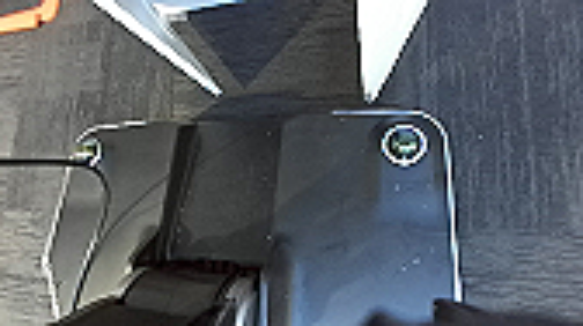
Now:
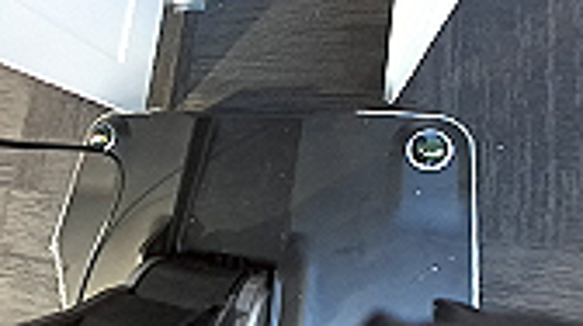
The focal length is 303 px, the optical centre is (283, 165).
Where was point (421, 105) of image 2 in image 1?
[402, 101]
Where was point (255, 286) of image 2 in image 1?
[241, 289]
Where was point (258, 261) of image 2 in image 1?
[246, 265]
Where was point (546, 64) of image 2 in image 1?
[519, 55]
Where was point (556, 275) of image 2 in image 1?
[545, 260]
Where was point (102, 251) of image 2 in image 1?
[93, 264]
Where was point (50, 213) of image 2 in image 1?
[43, 232]
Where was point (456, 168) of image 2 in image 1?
[430, 160]
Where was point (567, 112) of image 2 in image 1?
[542, 101]
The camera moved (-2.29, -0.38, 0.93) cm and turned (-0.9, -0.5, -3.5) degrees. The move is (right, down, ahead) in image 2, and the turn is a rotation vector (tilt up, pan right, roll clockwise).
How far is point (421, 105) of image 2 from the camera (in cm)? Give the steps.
In image 1: (402, 101)
Lens distortion: small
Corrected for the turn = (402, 101) rotated by (0.9, 0.5, 3.5) degrees = (409, 103)
Parallax in x = 409 − 421 = -12 px
Pixels from centre = 409 − 283 = 126 px
Depth = (focal length × move right − pixels from centre × move ahead) / parallax = (303 × (-2.29) − 126 × 0.93) / (-12) = (-693.87 − 117.18) / (-12) = -811.05 / (-12) = 67.6 cm
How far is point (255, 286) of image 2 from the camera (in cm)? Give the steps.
In image 1: (241, 289)
Lens distortion: small
Corrected for the turn = (241, 289) rotated by (0.9, 0.5, 3.5) degrees = (237, 281)
Parallax in x = 237 − 255 = -18 px
Pixels from centre = 237 − 283 = -46 px
Depth = (focal length × move right − pixels from centre × move ahead) / parallax = (303 × (-2.29) − (-46) × 0.93) / (-18) = (-693.87 − (-42.78)) / (-18) = -651.09 / (-18) = 36.2 cm
